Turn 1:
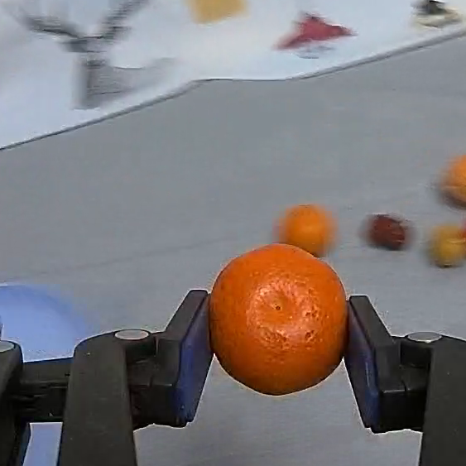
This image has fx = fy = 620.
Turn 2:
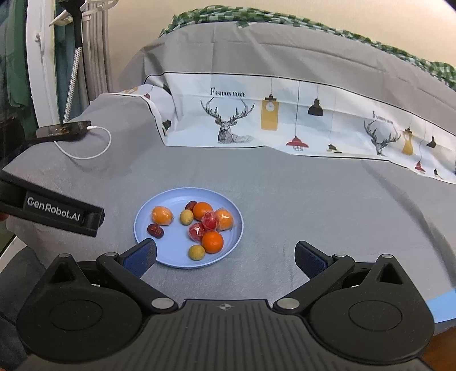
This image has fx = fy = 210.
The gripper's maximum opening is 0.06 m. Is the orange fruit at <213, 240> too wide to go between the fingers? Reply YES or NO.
NO.
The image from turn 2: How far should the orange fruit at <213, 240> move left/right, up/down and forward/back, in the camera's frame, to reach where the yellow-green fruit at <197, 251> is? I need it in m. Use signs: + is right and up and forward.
-0.025, -0.017, -0.012
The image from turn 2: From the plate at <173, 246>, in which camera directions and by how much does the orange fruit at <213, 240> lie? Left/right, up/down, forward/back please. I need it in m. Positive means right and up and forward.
0.068, 0.016, -0.010
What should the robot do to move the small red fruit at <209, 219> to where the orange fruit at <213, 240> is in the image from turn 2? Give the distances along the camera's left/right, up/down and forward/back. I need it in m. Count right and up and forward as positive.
0.006, -0.031, -0.019
